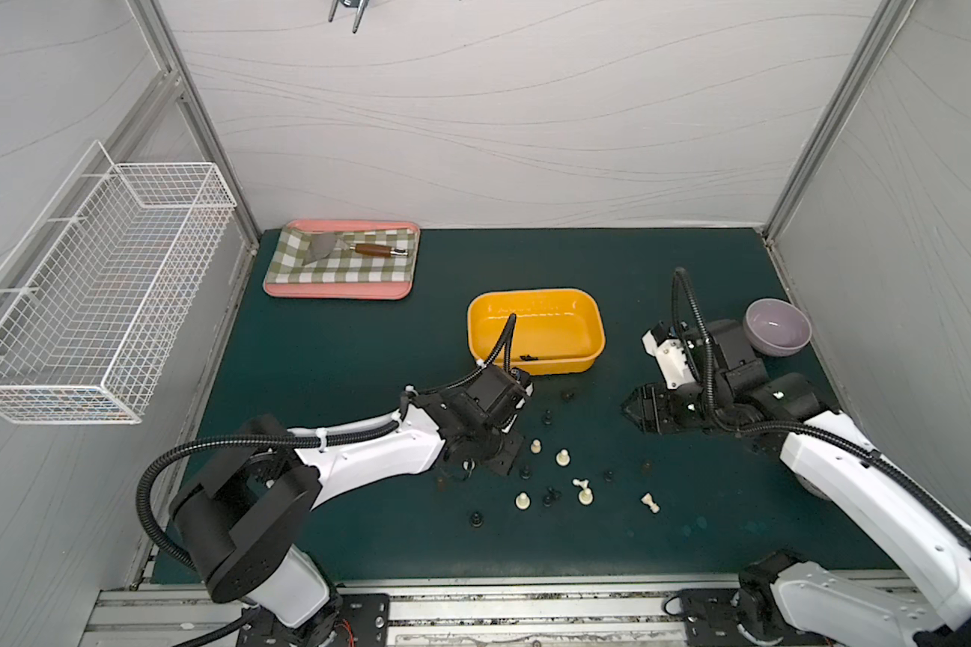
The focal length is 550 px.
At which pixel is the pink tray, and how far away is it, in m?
(311, 290), 1.129 m
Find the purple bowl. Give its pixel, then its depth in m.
(772, 327), 1.049 m
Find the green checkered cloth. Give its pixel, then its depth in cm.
(342, 263), 117.3 cm
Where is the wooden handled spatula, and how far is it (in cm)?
(321, 244), 120.7 cm
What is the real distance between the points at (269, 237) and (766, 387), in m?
1.043
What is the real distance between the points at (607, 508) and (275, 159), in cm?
90.4
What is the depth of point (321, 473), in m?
0.471
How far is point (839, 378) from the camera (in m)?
1.066
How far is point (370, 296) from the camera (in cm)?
113.6
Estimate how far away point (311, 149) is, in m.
1.069
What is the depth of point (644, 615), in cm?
76.8
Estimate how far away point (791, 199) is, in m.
1.175
